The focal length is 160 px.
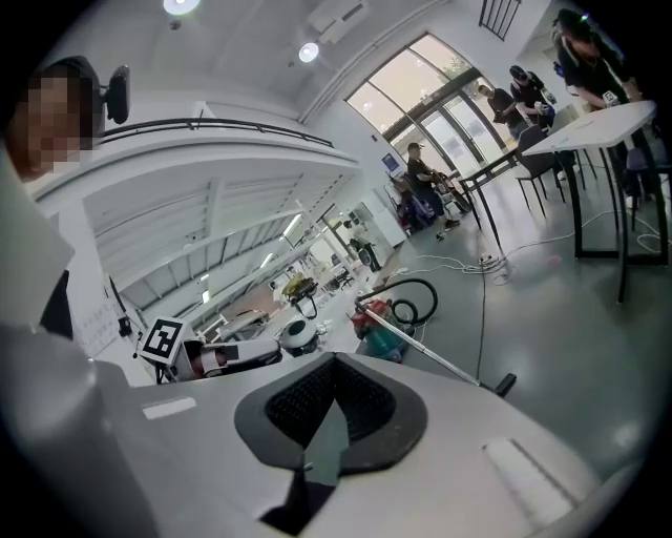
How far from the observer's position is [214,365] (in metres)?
0.159

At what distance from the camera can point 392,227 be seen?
4.179 m

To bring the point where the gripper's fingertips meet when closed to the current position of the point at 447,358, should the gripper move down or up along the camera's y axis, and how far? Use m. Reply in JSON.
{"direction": "down", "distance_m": 0.484}

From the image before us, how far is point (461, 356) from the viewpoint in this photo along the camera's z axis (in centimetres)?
73.1

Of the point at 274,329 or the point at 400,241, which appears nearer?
the point at 274,329

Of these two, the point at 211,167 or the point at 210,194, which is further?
the point at 210,194

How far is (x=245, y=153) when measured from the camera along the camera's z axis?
1.464 meters

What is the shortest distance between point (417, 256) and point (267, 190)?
3036 mm

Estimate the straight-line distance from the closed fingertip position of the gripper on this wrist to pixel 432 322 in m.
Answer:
1.355

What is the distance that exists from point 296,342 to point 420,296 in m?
1.298

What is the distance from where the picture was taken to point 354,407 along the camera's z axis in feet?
0.262

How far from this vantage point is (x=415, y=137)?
129.93 inches

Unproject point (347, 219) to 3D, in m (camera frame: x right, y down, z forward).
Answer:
(0.325, -1.689, 4.922)

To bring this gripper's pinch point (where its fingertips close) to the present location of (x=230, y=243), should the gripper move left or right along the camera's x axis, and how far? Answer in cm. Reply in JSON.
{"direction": "left", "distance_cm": 102.4}

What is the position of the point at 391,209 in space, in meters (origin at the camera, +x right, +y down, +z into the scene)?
(1.556, -1.784, 4.245)

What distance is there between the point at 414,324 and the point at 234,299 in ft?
5.669

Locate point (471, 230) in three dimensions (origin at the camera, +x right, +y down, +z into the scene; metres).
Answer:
(1.912, -0.583, 1.808)

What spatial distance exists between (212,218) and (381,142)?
4.512m

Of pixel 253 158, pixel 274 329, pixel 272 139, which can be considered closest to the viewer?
pixel 274 329

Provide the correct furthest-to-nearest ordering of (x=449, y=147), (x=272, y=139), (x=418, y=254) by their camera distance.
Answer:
(x=449, y=147) > (x=418, y=254) > (x=272, y=139)

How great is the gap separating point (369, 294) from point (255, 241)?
57.46 inches

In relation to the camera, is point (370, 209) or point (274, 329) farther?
point (370, 209)

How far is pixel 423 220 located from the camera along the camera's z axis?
11.919 ft

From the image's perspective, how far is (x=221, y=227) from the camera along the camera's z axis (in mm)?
2552

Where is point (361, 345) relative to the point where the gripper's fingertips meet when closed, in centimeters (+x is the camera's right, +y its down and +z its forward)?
(25.0, 66.5, 135.3)

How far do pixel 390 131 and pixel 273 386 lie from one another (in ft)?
18.068

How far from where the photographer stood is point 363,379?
0.077 meters
